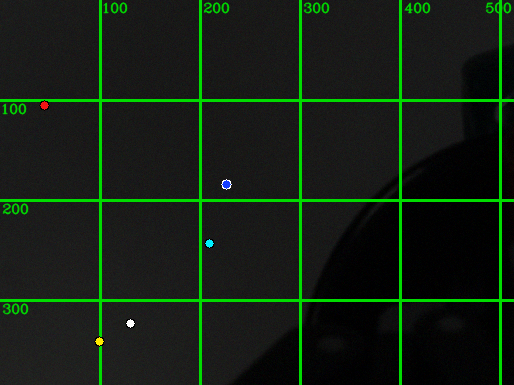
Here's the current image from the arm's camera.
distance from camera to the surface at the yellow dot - 27.3 cm
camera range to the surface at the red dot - 29.6 cm
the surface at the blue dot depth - 27.4 cm
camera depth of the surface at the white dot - 27.2 cm
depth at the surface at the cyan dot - 27.1 cm
